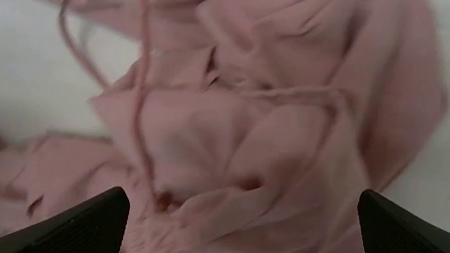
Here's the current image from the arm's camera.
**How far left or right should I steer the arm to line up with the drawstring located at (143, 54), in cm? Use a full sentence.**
Relative to the jaws, the side-to-side position of the drawstring located at (143, 54) is 7.1cm to the left.

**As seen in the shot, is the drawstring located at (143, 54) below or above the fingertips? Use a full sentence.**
In the shot, the drawstring located at (143, 54) is above the fingertips.

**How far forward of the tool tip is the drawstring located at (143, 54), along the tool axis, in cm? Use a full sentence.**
Ignoring sideways offset, the drawstring located at (143, 54) is ahead of the fingertips along the gripper's axis by 13.4cm.

